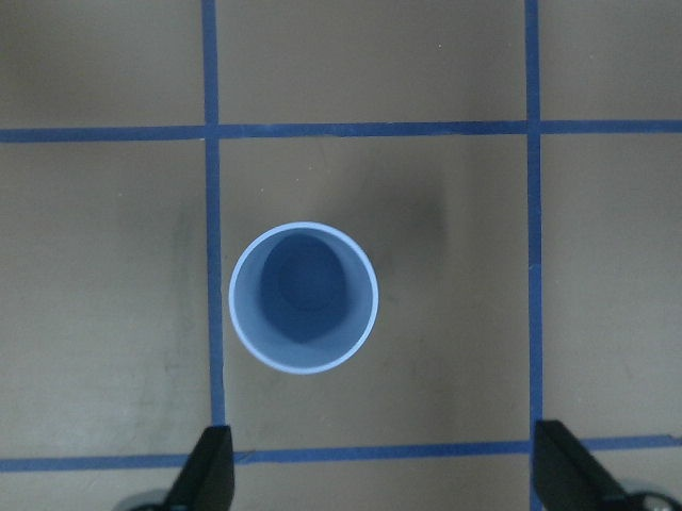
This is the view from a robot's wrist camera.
[INFO] d(the surface at (620, 384), the surface at (624, 432)): 1.5 inches.
[INFO] distance from camera to the surface at (510, 226): 14.4 inches.
[INFO] range the surface at (288, 152) to the surface at (510, 226): 6.8 inches.
[INFO] the surface at (624, 432) or the surface at (594, 492) in front: The surface at (594, 492).
